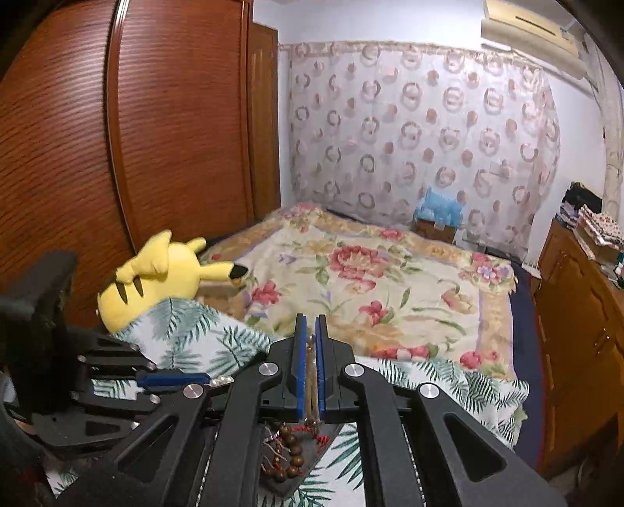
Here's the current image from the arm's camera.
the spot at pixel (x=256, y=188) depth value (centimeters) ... 134.6
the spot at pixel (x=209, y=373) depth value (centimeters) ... 29.4
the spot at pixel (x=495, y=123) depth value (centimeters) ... 110.3
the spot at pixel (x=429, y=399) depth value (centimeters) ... 6.1
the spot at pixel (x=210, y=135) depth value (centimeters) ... 94.6
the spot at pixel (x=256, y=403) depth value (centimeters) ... 6.2
